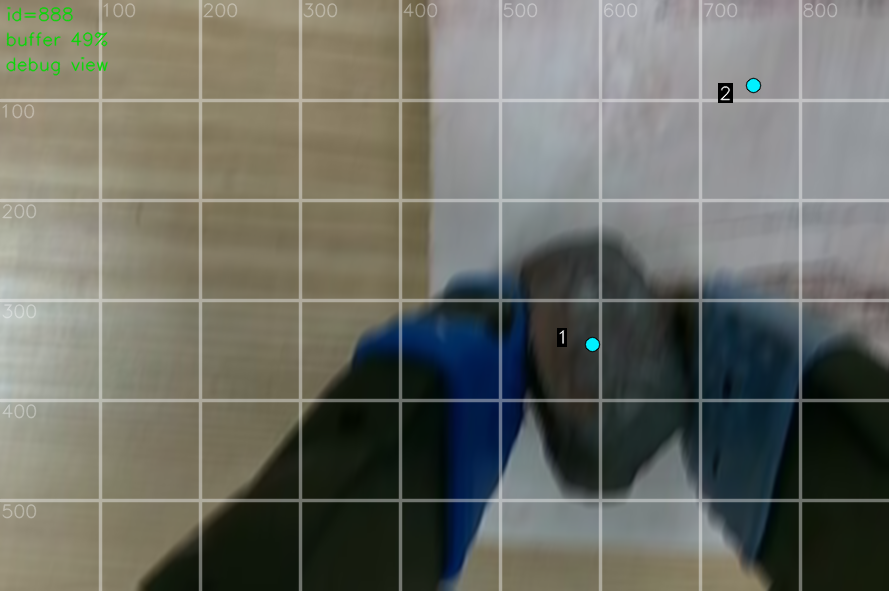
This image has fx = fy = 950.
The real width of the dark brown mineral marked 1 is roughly 19 millimetres.
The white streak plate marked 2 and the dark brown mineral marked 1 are 37 millimetres apart.
